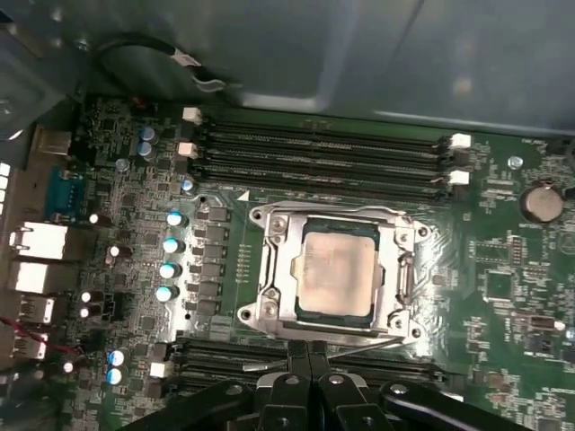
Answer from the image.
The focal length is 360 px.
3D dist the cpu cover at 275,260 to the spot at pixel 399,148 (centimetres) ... 9.5
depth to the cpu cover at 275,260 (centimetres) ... 19.5
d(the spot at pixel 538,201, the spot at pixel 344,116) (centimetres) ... 11.9
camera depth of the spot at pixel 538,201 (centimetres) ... 19.8
